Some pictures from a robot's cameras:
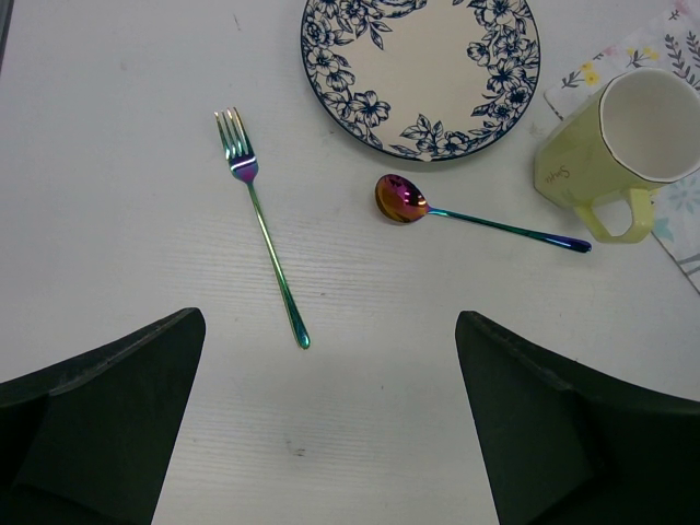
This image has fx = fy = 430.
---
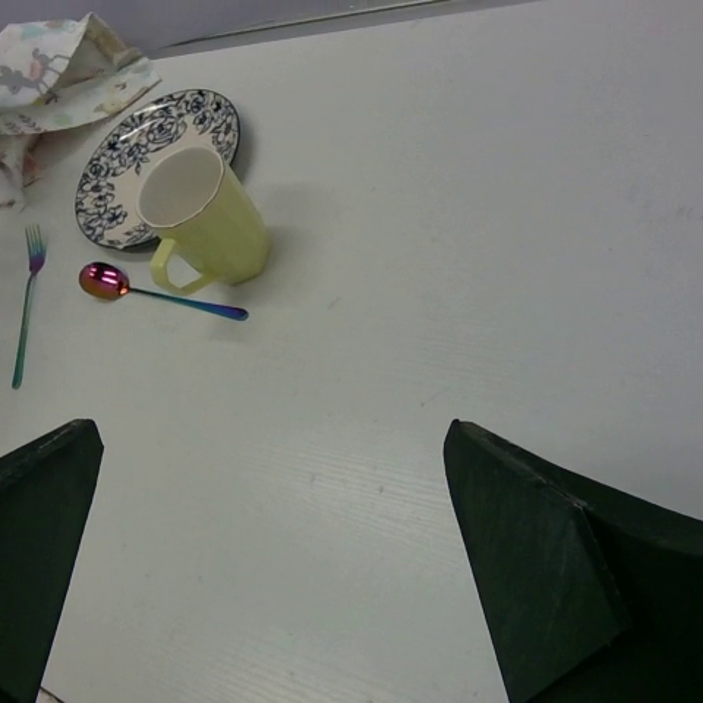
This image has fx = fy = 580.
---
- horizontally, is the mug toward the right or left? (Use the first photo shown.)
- Right.
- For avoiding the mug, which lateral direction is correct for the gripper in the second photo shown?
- Right.
